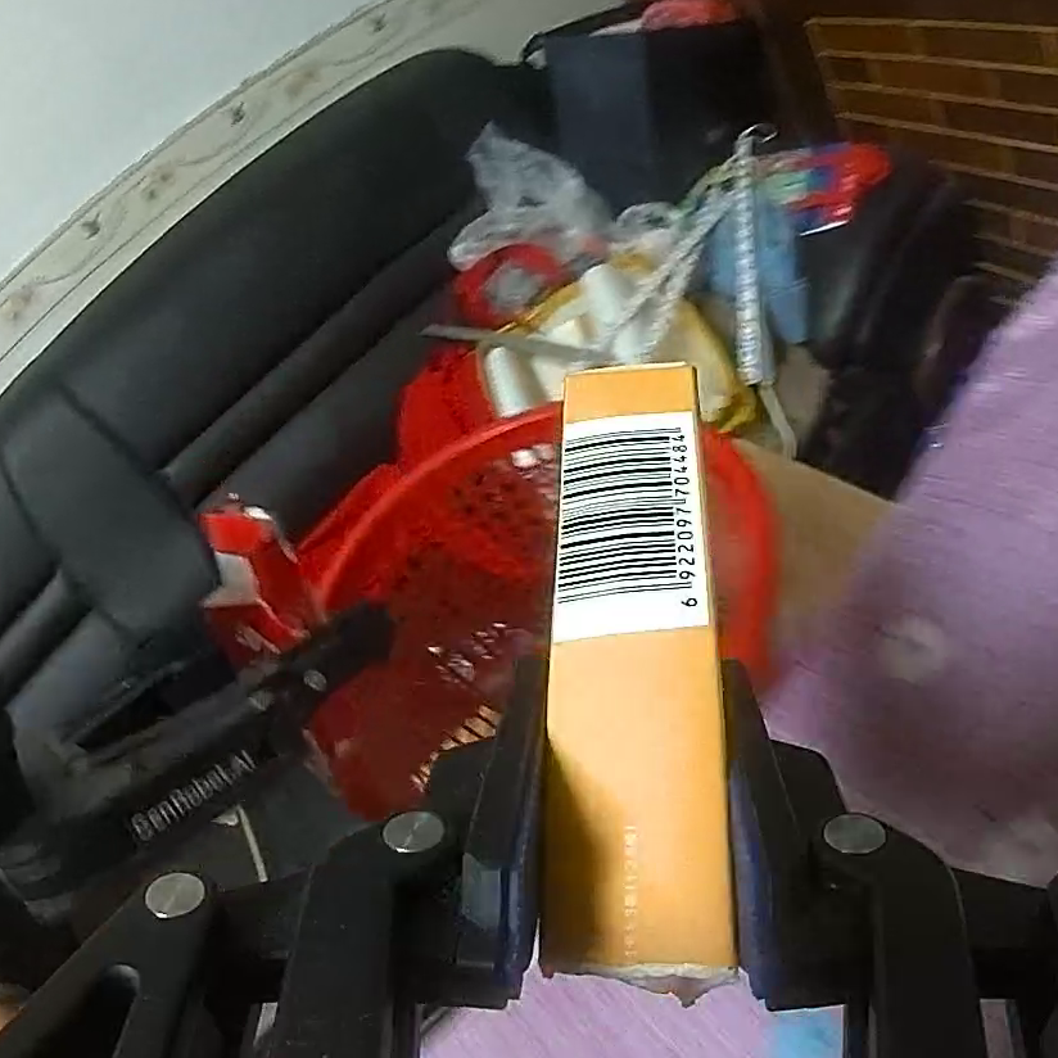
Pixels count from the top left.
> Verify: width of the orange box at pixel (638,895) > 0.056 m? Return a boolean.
false
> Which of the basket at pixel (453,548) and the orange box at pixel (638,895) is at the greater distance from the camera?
The basket is further.
